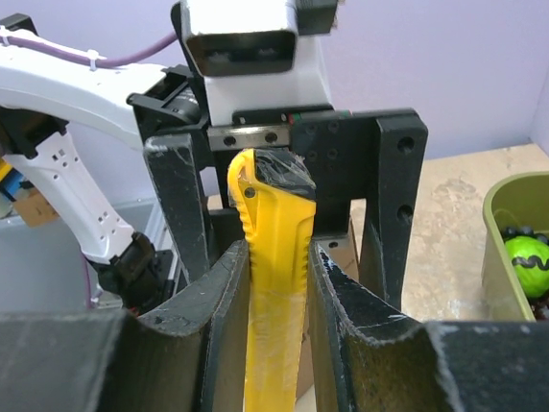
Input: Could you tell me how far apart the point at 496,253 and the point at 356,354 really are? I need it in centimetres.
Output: 43.1 cm
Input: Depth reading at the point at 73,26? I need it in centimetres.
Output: 63.7 cm
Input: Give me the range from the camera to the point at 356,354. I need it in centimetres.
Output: 6.2 cm
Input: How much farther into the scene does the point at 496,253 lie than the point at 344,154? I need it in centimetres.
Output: 23.6 cm
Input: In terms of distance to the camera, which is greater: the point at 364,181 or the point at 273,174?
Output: the point at 364,181
